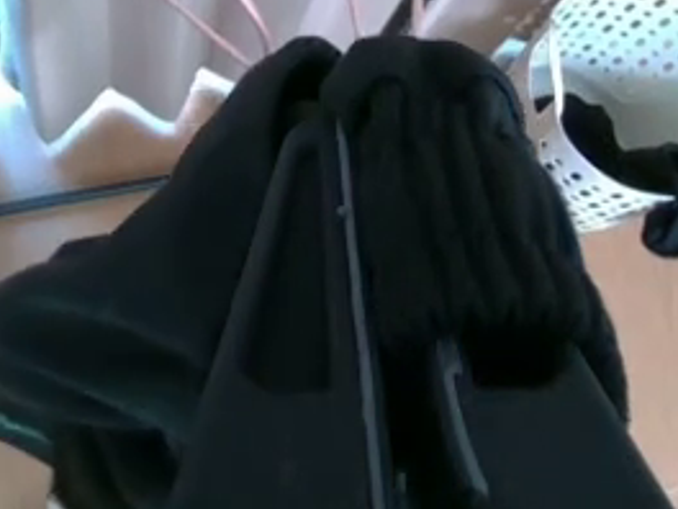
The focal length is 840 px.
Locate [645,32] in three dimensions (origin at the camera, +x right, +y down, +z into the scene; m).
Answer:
(0.529, -0.386, 1.435)

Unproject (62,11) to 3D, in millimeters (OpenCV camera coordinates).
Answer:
(-340, -298, 991)

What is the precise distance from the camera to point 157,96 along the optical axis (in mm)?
1301

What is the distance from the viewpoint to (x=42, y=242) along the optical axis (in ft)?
4.224

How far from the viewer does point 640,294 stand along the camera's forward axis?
4.991 ft

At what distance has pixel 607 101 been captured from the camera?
5.130 ft

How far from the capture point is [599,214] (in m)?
1.381

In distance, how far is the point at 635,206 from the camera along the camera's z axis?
1318mm

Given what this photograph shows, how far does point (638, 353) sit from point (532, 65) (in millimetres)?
550

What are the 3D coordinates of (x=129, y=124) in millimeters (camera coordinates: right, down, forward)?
(-349, -217, 1366)

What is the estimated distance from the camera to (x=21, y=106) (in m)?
1.326

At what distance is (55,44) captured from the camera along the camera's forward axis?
1.041 metres

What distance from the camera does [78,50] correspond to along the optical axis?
1114 millimetres
